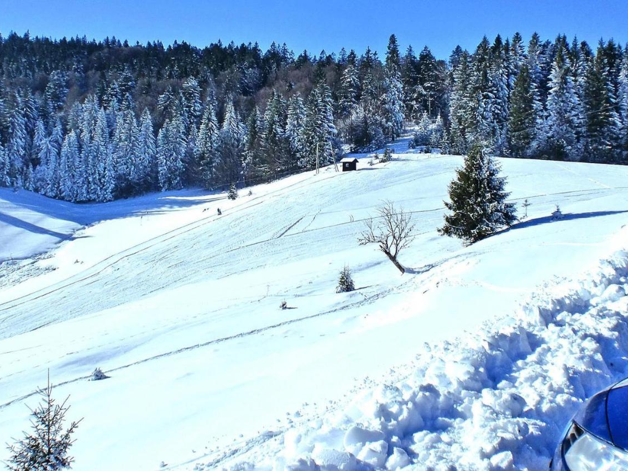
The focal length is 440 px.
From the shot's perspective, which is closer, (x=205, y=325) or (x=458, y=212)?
(x=205, y=325)

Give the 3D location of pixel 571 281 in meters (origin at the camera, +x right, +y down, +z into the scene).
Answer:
(5.09, 0.91, 8.56)

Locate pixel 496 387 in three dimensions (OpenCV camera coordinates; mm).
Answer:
(1950, 1618, 4648)

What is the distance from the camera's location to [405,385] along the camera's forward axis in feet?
15.1

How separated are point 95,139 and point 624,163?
81831 millimetres

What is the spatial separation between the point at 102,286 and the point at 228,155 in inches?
1908

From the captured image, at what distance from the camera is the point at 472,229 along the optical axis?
974 inches

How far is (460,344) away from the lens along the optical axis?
19.4ft

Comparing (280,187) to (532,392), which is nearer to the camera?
(532,392)

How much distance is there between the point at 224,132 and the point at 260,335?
72.4m

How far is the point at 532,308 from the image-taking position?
258 inches

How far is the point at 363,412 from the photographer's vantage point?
4.25m

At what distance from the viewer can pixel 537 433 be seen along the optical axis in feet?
12.6

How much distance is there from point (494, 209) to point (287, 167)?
45.5 m

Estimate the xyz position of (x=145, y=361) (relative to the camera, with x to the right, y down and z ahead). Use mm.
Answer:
(-4672, 3507, 12330)

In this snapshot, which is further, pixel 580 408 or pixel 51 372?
pixel 51 372

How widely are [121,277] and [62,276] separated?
5.43 m

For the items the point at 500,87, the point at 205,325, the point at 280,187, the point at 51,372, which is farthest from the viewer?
the point at 500,87

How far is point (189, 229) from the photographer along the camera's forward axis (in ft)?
130

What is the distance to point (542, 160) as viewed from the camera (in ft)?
175

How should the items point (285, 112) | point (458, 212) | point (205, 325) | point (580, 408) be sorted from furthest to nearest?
point (285, 112)
point (458, 212)
point (205, 325)
point (580, 408)

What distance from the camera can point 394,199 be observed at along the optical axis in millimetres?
41179

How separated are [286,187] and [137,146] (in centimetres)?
4196
